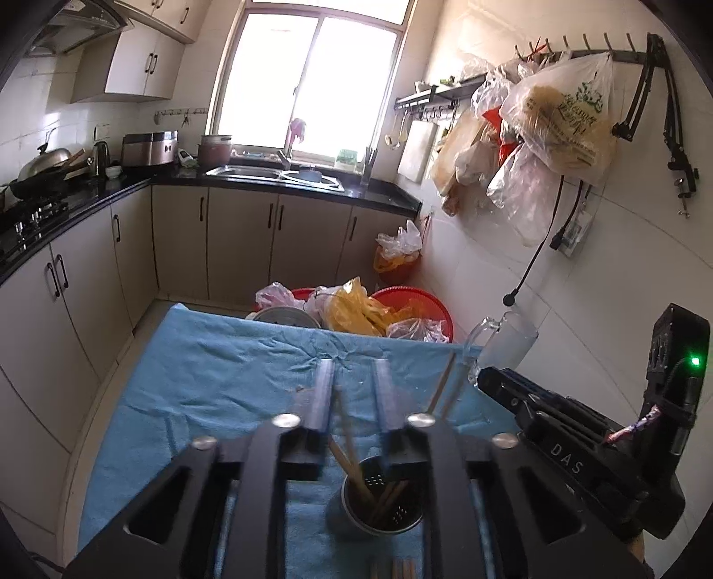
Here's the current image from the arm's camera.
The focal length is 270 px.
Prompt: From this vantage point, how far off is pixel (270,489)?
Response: 0.055m

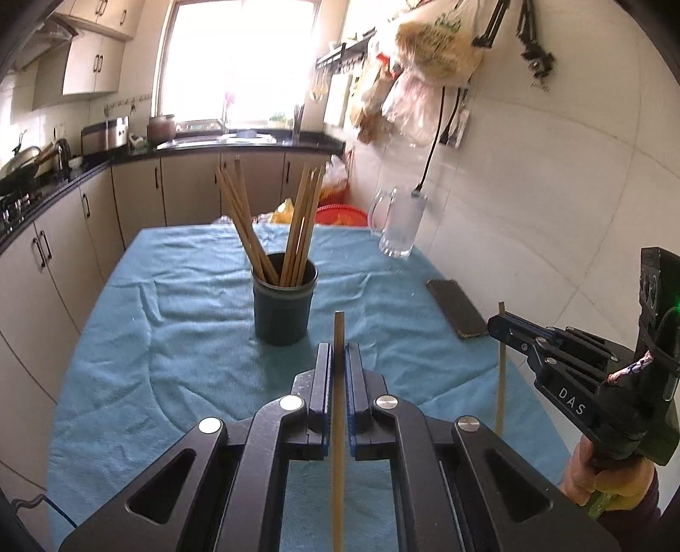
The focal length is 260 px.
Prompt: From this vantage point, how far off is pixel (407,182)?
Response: 0.879m

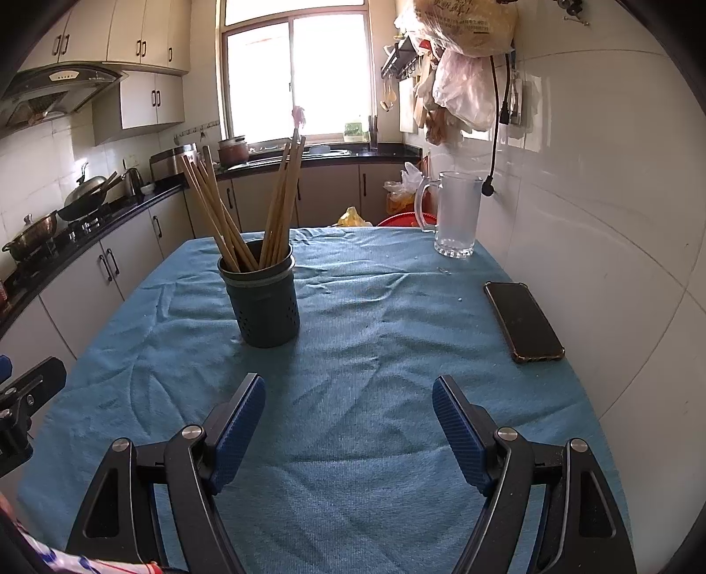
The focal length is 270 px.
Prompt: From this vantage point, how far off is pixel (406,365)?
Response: 0.274m

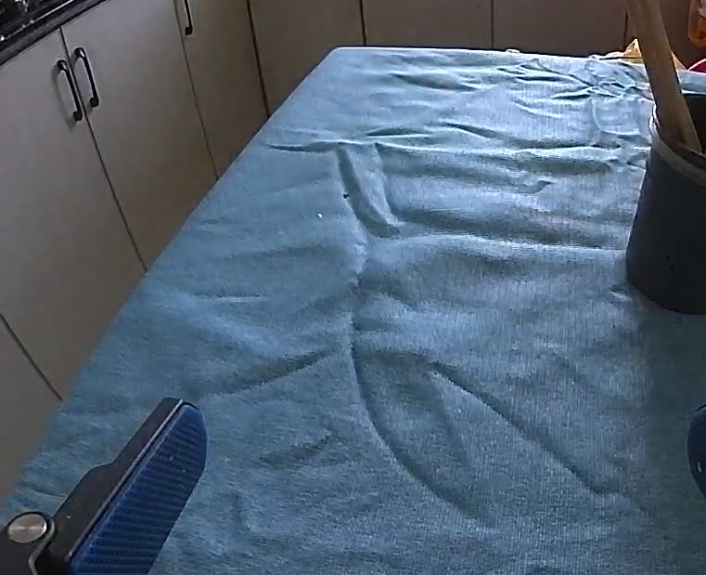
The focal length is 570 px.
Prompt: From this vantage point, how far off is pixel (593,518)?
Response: 0.211m

